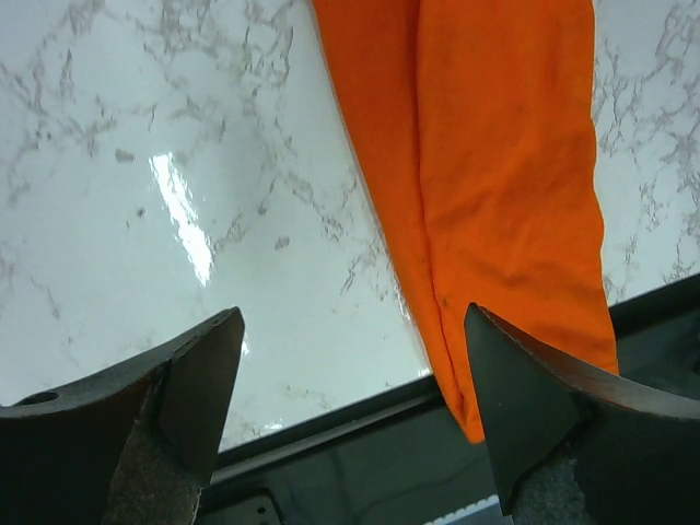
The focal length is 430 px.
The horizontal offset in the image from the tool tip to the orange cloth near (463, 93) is 7 cm to the right.
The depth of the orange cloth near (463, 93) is 27 cm.
